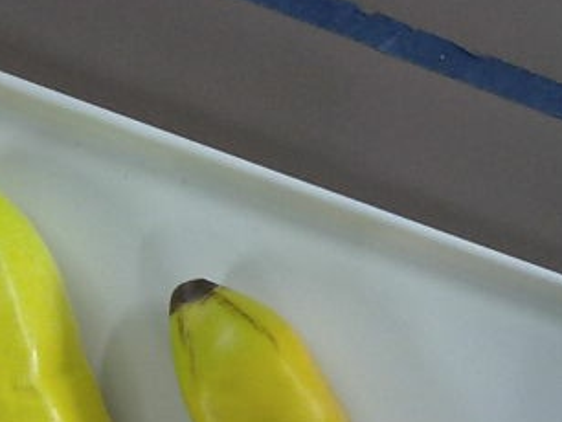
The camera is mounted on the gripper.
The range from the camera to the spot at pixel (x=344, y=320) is 238 mm.
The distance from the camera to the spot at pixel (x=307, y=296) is 238 mm.
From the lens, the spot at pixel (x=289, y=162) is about 238 mm away.
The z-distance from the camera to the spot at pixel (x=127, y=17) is 236 mm.
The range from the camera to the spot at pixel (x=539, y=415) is 240 mm.
